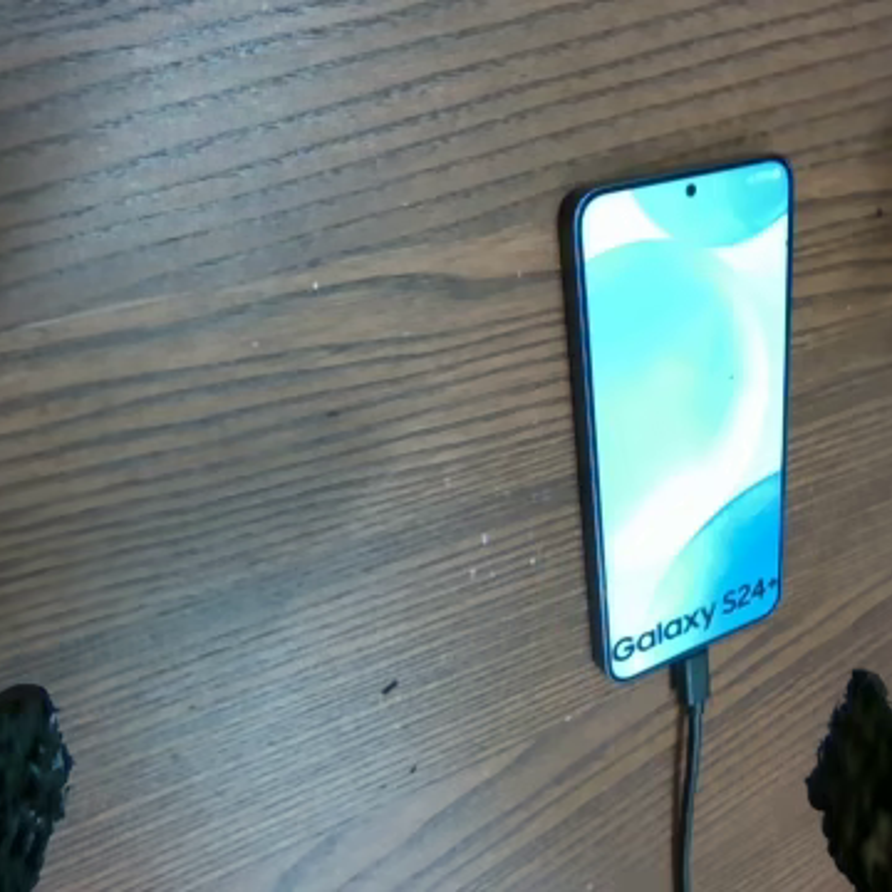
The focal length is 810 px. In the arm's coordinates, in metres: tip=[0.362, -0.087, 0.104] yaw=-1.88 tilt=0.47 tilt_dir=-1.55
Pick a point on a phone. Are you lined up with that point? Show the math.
Phone: at (680, 236)
Going straight down, the gripper lands at: (245, 457)
Gap right in the image ≈ 0.118 m
Gap up in the image ≈ 0.050 m
Image right, in the arm's axes = (cos(yaw), sin(yaw)) = (cos(-1.88), sin(-1.88)) = (-0.304, -0.953)
Image up, in the arm's axes = (-sin(yaw), cos(yaw)) = (0.953, -0.304)
Move = gap right * image right + gap up * image up = 0.118 * (-0.304, -0.953) + 0.050 * (0.953, -0.304) = (0.012, -0.128) m
Target = tip + move = (0.362, -0.087) + (0.012, -0.128) = (0.374, -0.215) m
Distance to move = sqrt(0.012^2 + (-0.128)^2) = 0.129 m
Lined up (within 0.02 m)? 0.129 >= 0.02, so no
